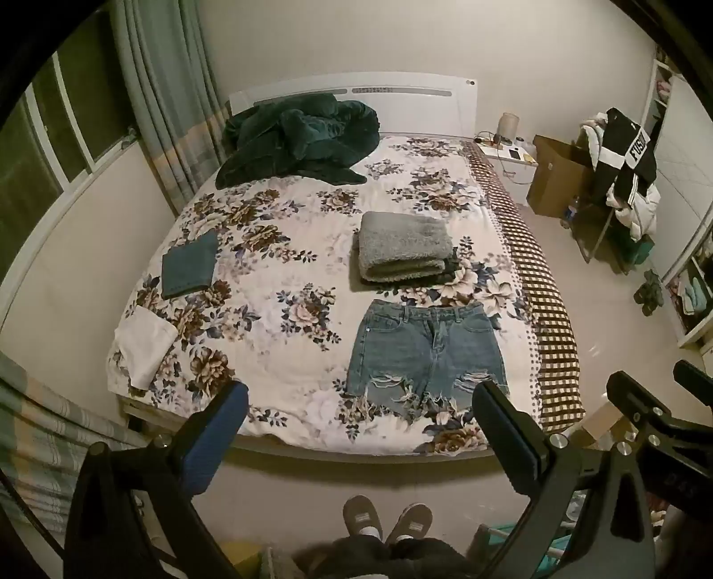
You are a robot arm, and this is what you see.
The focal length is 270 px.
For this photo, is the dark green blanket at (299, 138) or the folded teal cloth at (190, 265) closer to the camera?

The folded teal cloth

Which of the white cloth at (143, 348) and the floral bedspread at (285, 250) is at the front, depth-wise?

The white cloth

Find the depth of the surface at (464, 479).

About 913 mm

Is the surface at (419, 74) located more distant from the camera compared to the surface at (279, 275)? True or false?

True

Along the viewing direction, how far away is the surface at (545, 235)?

About 1771 mm

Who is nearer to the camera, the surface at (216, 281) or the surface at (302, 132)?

The surface at (216, 281)

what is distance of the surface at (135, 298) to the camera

About 947 mm

